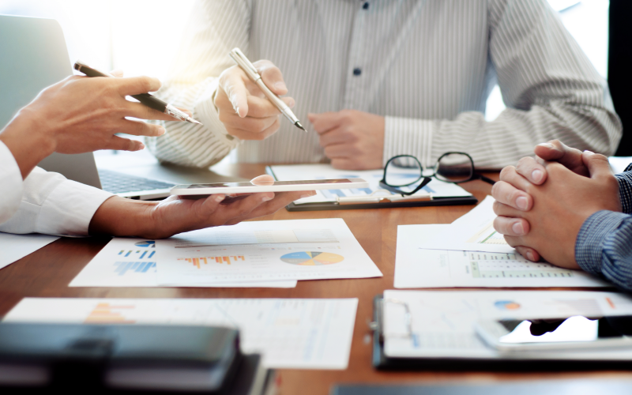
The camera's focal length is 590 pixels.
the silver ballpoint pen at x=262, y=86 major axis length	13.9 cm
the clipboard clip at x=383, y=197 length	11.6 cm
